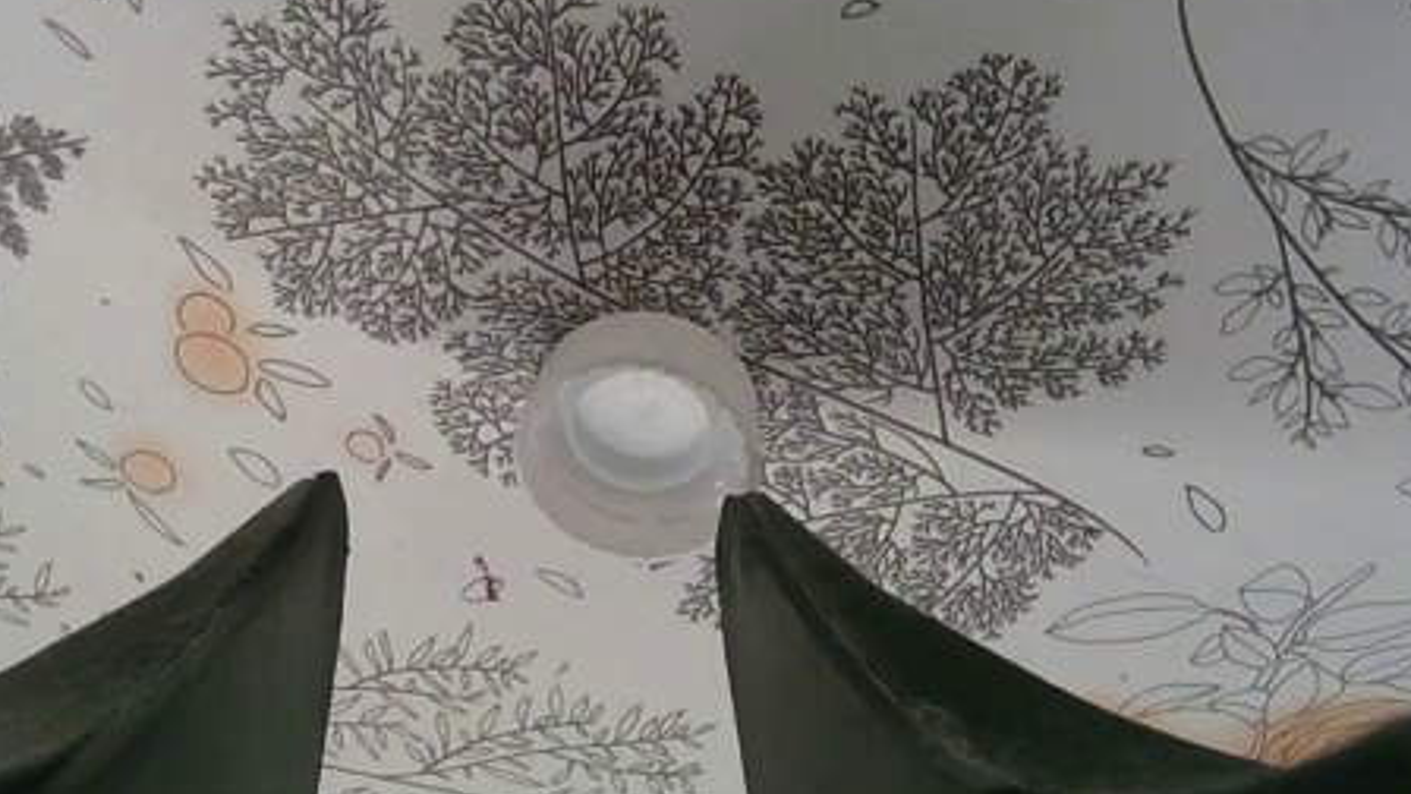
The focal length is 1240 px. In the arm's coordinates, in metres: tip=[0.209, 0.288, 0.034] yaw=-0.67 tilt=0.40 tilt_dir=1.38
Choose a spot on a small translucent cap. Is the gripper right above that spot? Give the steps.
Small translucent cap: at (640, 411)
Spot straight below the gripper: (560, 423)
Error right in the image ≈ 0.010 m
Error up in the image ≈ 0.003 m
Image right, in the arm's axes = (cos(yaw), sin(yaw)) = (cos(-0.67), sin(-0.67)) = (0.784, -0.621)
Image up, in the arm's axes = (-sin(yaw), cos(yaw)) = (0.621, 0.784)
Move = error right × image right + error up × image up = 0.010 × (0.784, -0.621) + 0.003 × (0.621, 0.784) = (0.010, -0.004) m
New position = tip + move = (0.209, 0.288) + (0.010, -0.004) = (0.219, 0.284) m
Distance to move = √(0.010² + (-0.004)²) = 0.011 m
Lined up (within 0.02 m)? 0.011 < 0.02, so yes
